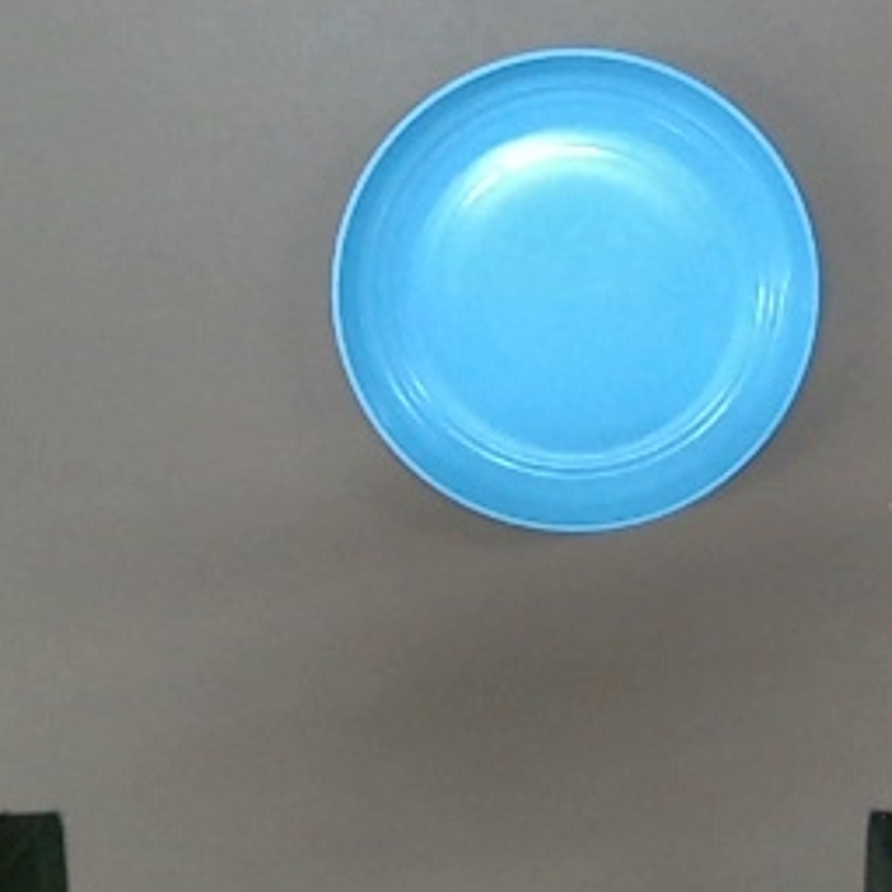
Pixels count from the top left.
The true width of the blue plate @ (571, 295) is twenty centimetres.
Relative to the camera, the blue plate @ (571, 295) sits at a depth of fifty-seven centimetres.
